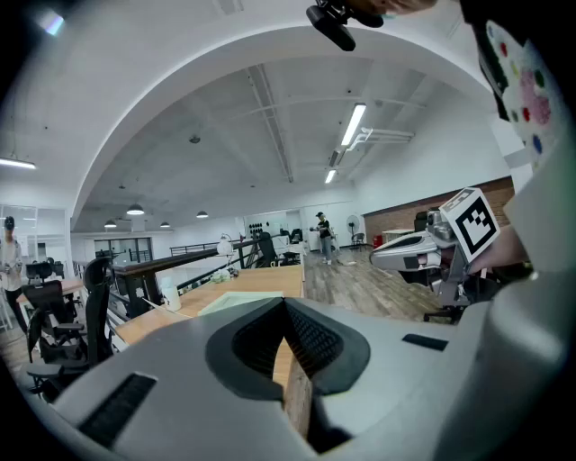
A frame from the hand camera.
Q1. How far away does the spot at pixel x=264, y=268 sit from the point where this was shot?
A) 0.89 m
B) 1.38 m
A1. B

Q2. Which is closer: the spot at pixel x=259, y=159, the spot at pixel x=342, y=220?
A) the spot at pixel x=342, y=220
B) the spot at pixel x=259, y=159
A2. B

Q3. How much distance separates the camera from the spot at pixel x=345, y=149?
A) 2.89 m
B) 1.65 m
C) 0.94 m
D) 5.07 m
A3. A

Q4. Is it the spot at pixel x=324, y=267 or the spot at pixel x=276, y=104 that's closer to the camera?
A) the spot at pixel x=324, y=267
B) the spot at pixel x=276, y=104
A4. B

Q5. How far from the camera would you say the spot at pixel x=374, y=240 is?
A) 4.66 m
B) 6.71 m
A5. A

